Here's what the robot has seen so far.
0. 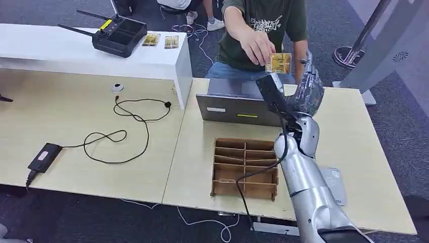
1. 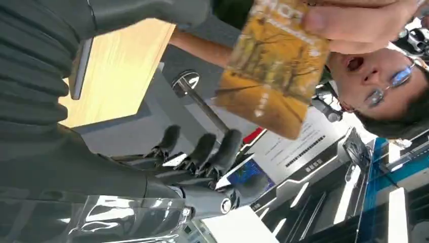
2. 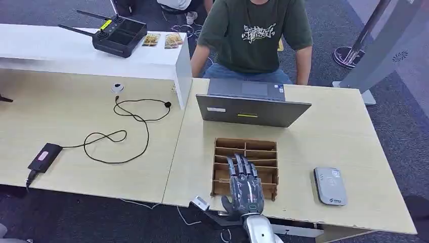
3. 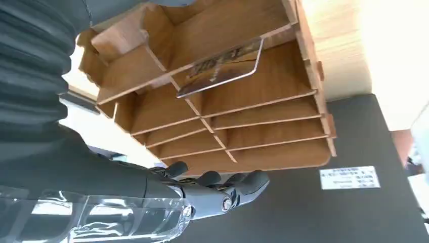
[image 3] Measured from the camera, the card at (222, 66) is 0.14 m away.
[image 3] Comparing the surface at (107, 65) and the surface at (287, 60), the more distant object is the surface at (107, 65).
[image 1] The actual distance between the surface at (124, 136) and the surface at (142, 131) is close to 0.22 m.
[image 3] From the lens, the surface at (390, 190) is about 0.26 m away.
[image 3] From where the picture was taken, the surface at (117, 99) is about 0.25 m away.
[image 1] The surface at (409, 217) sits 2.59 m from the camera.
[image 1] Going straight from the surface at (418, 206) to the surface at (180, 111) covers 3.16 m.
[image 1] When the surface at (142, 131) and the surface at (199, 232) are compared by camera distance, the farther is the surface at (199, 232).
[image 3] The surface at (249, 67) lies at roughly 0.12 m from the camera.
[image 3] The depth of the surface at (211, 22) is 0.17 m.
